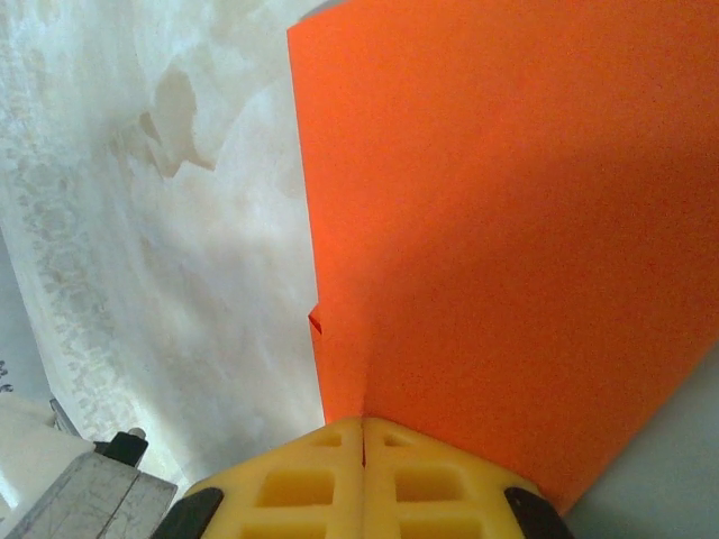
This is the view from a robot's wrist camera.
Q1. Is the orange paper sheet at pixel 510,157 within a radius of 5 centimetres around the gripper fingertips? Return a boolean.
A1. False

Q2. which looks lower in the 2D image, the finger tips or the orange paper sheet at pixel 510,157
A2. The finger tips

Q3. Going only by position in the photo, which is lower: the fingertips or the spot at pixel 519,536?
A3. The spot at pixel 519,536

